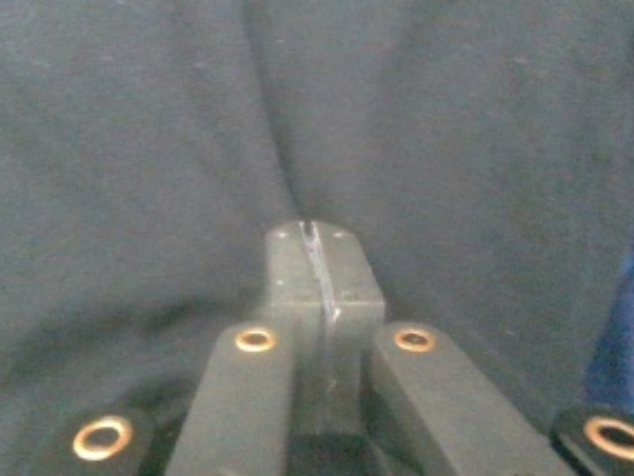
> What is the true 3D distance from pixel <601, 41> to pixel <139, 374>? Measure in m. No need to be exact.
roughly 0.19 m
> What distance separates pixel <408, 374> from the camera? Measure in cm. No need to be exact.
roughly 7 cm
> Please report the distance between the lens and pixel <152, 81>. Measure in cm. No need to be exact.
roughly 15 cm
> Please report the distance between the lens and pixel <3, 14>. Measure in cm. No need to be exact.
roughly 14 cm
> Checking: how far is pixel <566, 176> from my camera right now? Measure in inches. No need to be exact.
roughly 7 in
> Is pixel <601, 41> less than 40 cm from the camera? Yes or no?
yes
